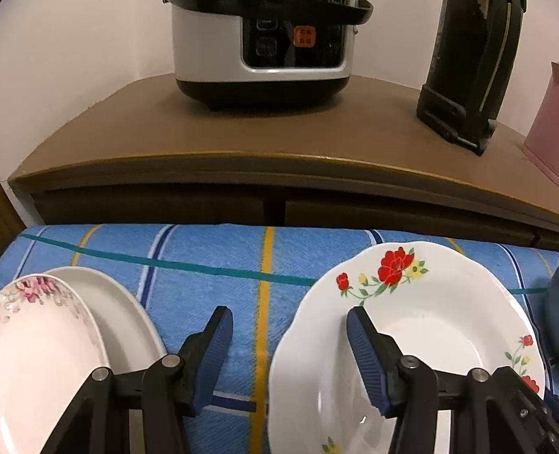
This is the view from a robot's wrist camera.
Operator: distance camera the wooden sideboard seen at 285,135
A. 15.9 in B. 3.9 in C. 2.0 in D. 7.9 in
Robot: D.
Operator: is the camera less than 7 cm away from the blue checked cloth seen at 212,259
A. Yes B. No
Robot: B.
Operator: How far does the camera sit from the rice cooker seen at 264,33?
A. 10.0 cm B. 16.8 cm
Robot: B.
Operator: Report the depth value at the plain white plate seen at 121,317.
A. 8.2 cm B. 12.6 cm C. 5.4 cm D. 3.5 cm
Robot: B.
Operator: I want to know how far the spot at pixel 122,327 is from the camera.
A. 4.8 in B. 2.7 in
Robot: A.
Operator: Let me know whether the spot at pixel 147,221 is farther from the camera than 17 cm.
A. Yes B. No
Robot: A.
